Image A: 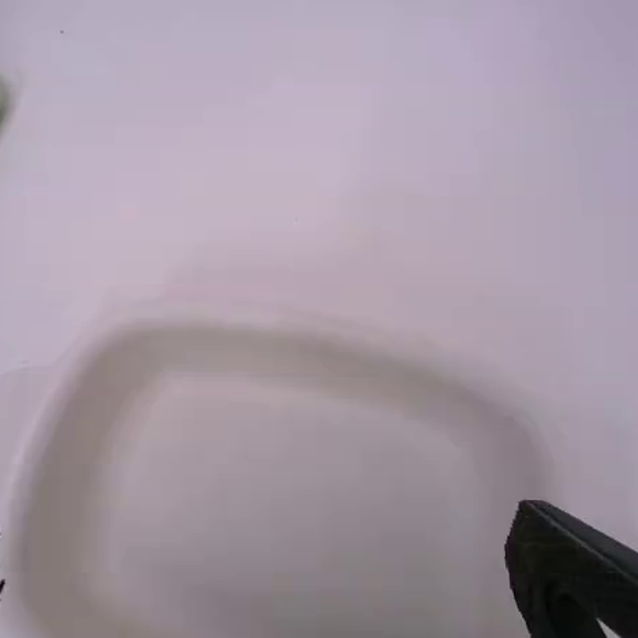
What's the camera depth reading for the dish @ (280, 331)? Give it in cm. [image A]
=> It's 21.0 centimetres away.
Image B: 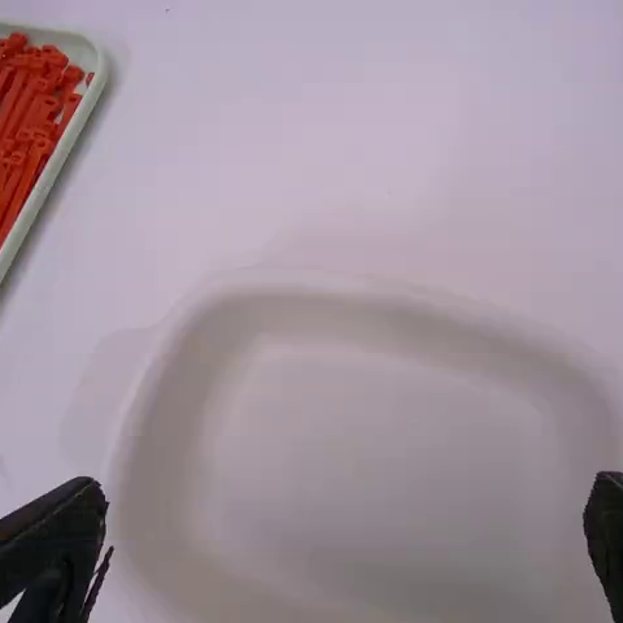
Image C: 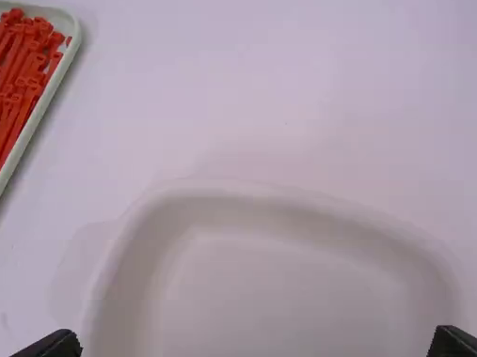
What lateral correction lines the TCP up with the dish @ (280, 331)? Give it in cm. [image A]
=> Around 0.9 centimetres to the right.
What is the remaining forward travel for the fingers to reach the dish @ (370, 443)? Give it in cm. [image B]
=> Close to 10.4 centimetres.
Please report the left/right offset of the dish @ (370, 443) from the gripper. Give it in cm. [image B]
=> About 1.0 centimetres to the right, I think.
